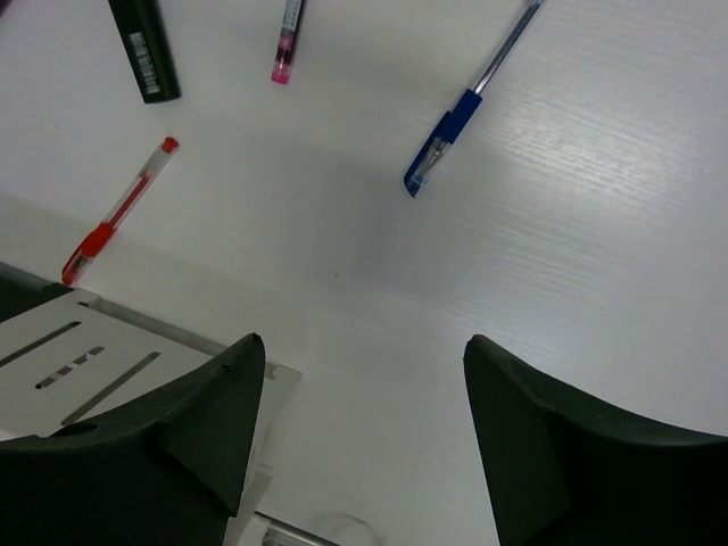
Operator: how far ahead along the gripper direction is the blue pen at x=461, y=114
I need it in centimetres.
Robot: The blue pen at x=461, y=114: 14.5 centimetres.
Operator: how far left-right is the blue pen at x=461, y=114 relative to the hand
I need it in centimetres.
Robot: Maybe 5.3 centimetres to the right.
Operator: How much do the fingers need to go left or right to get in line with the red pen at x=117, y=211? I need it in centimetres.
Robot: 17.5 centimetres to the left, more or less.
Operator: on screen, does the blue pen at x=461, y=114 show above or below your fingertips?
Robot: In the photo, the blue pen at x=461, y=114 is above the fingertips.
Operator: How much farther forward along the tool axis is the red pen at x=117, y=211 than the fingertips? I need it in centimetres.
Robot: Looks like 16.1 centimetres.
